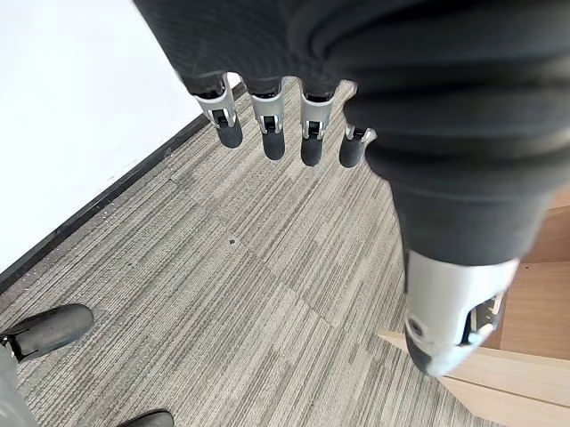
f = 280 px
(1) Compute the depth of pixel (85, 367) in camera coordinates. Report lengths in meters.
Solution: approximately 0.492 meters
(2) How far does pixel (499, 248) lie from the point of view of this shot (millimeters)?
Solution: approximately 60 millimeters
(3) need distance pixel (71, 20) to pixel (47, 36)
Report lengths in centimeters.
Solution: approximately 4.1 centimeters
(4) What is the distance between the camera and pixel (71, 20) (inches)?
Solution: approximately 15.0 inches
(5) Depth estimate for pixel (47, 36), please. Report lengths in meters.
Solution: approximately 0.366 meters
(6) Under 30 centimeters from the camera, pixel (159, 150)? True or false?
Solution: false
